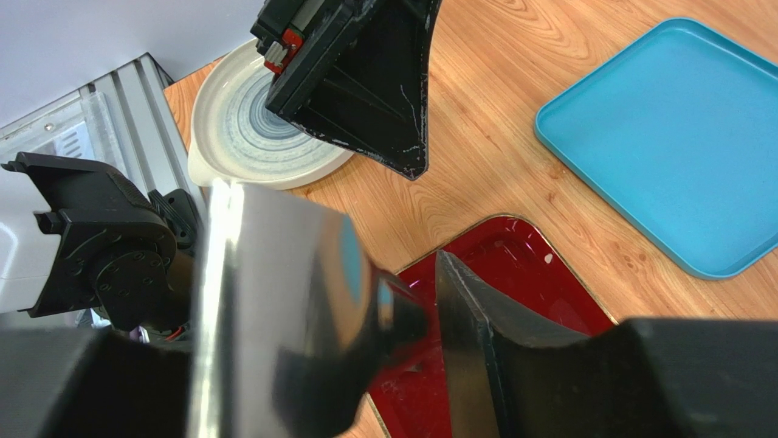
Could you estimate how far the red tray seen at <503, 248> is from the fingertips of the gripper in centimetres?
~18 cm
